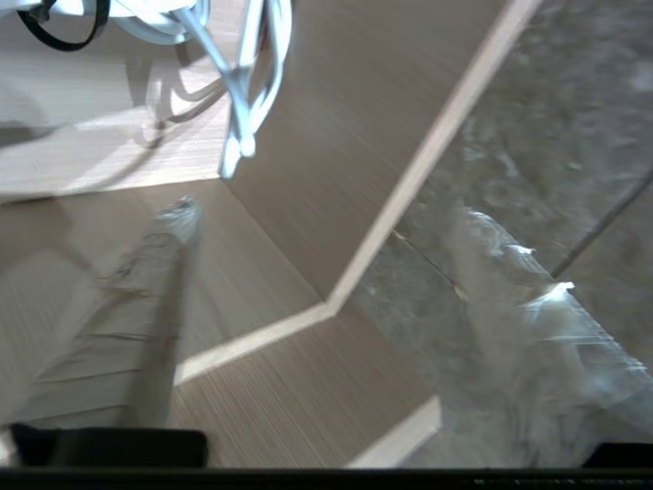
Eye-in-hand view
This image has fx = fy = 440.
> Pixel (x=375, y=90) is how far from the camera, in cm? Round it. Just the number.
21
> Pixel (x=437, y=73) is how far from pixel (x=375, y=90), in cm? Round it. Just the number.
3
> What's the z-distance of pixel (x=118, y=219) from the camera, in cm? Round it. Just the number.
24
